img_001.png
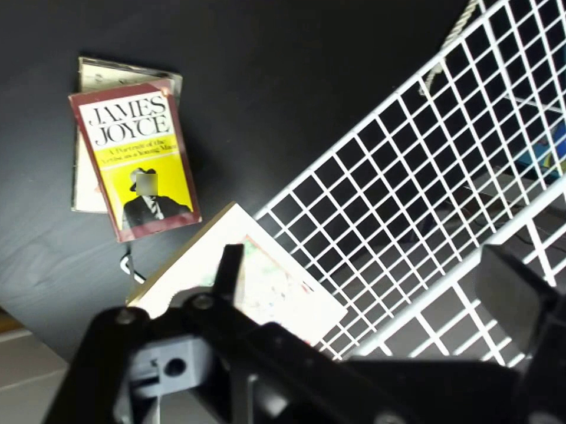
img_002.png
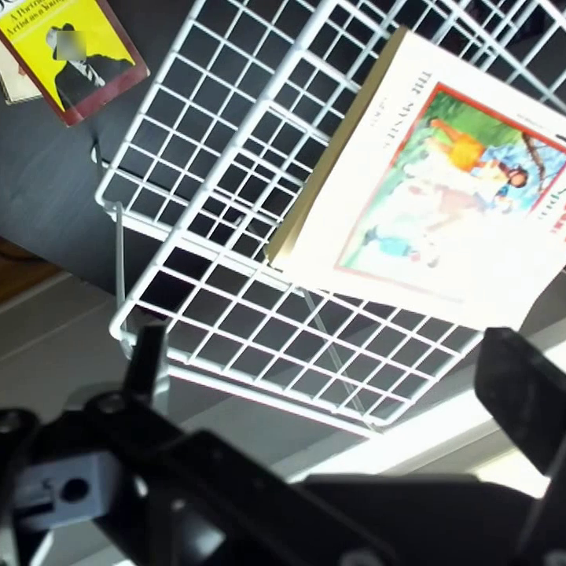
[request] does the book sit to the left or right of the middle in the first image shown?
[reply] left
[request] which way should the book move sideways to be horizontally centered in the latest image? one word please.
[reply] left
